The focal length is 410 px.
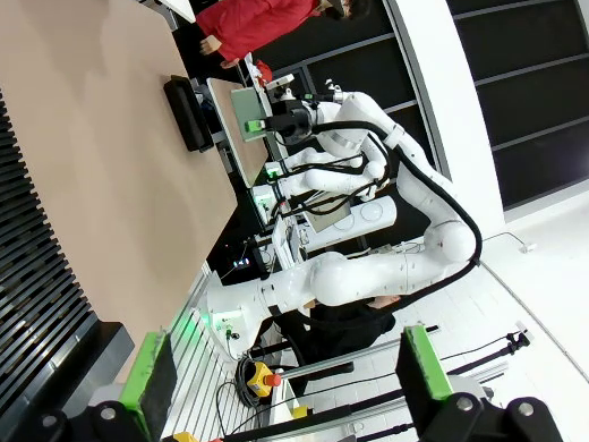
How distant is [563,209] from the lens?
463.9cm

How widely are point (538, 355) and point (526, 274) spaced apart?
49.62 inches

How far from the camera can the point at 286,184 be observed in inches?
84.71

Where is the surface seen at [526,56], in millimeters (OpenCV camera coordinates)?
(2942, -2089, 4348)

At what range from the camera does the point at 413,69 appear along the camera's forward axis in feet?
14.54

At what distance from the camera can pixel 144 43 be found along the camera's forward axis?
0.80 m

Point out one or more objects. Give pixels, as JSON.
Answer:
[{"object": "raised board", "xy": [246, 105]}]

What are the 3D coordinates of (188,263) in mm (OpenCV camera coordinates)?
(-182, 73, 690)

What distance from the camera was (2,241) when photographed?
0.874 feet

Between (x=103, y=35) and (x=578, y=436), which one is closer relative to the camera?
(x=103, y=35)

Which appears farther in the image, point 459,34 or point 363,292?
point 459,34

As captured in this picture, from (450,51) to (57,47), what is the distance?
464.1 cm

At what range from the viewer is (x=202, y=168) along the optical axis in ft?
3.08

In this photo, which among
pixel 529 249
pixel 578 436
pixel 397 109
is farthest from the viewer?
pixel 397 109

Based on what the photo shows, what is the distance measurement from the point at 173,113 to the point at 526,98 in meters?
5.07

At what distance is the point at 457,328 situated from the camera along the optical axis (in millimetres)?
3715

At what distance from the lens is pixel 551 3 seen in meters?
4.08

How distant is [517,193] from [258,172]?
4064 millimetres
